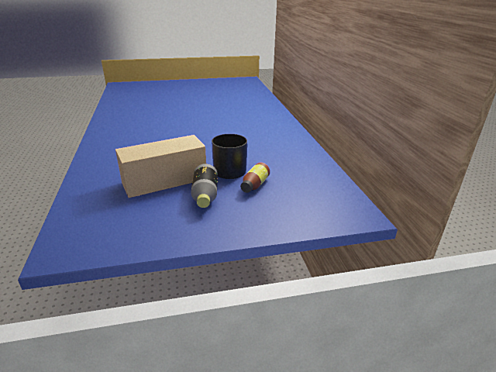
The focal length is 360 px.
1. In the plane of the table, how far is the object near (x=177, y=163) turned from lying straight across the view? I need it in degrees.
28 deg
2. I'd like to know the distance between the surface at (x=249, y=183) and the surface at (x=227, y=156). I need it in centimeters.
10.6 centimetres
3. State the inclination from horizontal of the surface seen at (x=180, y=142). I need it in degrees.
0 deg
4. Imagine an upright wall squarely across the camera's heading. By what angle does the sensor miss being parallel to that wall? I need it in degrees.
31 deg
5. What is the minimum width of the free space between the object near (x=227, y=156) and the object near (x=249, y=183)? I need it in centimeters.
2.6 centimetres
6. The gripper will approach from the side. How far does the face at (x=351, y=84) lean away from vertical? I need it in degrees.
0 deg
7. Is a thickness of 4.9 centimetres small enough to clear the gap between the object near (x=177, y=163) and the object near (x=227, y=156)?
No
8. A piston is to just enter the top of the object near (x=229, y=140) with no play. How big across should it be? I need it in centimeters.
9.3 centimetres
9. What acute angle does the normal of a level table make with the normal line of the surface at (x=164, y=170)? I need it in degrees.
90 deg
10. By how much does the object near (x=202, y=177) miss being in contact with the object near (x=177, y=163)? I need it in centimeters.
1.2 centimetres
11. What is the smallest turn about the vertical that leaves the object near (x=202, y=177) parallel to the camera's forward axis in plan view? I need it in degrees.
4 deg
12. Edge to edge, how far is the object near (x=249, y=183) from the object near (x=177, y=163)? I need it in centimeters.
10.7 centimetres
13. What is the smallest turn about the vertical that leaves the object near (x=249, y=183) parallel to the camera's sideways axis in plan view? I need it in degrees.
64 deg
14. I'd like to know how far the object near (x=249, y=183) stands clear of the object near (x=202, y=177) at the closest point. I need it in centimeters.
5.9 centimetres
